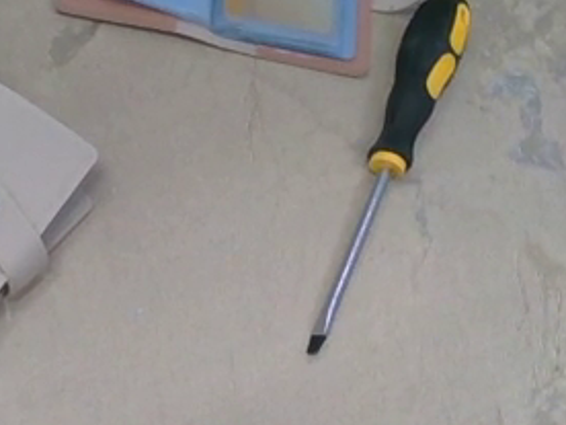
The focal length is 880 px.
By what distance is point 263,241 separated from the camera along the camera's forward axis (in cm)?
41.4

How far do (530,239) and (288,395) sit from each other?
0.156 meters

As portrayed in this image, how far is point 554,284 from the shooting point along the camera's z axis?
46.4 centimetres

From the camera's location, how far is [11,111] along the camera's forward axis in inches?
14.44

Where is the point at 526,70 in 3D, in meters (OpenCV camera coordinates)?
(0.124, -0.072, 0.509)

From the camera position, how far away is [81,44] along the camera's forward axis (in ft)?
1.369

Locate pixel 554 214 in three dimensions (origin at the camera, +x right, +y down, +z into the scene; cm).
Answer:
(13.3, 0.3, 48.0)

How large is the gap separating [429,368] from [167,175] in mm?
150

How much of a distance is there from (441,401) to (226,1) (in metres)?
0.214

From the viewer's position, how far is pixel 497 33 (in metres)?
0.511

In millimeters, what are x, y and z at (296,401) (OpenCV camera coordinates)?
(5, 83, 390)

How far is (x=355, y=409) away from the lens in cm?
39.9

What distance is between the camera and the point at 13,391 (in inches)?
13.59

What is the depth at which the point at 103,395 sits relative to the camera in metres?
0.359

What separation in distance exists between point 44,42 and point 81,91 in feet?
0.098

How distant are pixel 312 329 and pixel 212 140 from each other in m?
0.100

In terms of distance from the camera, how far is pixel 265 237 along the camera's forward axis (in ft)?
1.362
